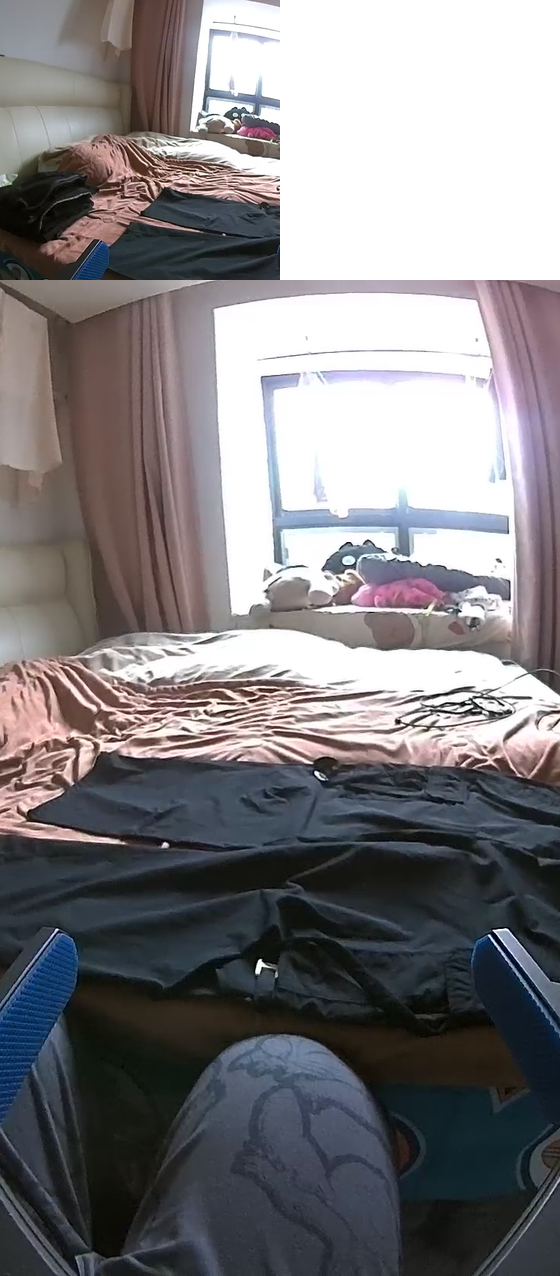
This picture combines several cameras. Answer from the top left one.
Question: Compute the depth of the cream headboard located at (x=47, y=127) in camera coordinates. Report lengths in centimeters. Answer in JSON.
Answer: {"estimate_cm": 106.1}

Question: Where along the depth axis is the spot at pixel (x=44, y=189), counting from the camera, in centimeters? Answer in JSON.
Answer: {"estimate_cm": 47.8}

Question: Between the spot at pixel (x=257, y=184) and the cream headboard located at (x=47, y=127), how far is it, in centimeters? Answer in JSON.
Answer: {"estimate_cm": 118.7}

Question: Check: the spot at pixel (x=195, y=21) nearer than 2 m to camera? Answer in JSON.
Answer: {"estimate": true}

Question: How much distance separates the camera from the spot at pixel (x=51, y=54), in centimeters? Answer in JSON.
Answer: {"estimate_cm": 103.1}

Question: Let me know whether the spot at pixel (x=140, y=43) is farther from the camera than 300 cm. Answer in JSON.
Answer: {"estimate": false}

